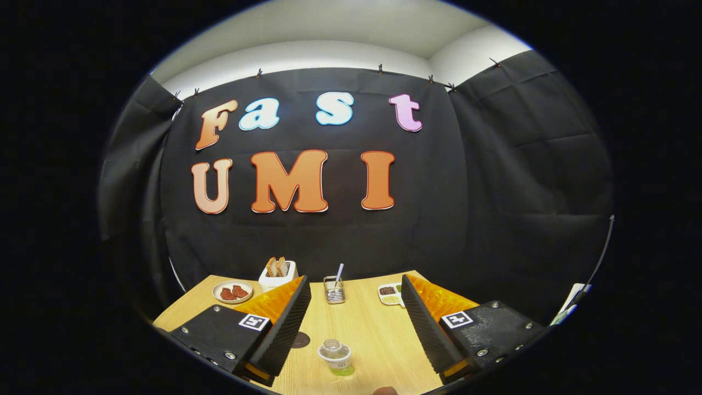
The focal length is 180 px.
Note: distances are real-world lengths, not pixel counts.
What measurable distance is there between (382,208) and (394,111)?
59.9 cm

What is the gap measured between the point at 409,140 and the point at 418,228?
51.2 cm

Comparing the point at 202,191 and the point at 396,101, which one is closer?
the point at 202,191

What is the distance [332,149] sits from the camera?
78.1 cm

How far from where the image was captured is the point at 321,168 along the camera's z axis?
0.768 m

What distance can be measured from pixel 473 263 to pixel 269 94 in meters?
1.603

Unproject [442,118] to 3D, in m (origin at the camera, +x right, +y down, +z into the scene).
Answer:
(0.528, -0.602, 0.889)

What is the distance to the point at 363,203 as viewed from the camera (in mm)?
796

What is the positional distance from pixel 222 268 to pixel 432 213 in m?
1.179

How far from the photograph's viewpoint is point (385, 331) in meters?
0.399

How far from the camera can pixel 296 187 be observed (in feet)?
2.476

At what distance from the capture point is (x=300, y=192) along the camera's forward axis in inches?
29.73

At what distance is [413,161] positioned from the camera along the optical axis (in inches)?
33.13

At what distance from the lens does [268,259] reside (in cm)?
74.9

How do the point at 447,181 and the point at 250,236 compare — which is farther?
the point at 447,181

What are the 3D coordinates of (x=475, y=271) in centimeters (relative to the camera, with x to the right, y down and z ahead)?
(69.0, 44.0, 80.0)

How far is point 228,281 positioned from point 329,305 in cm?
51.3

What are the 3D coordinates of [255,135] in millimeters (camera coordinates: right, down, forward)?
(-497, -393, 732)

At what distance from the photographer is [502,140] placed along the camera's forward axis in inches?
26.62

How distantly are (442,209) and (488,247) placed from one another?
0.377 meters
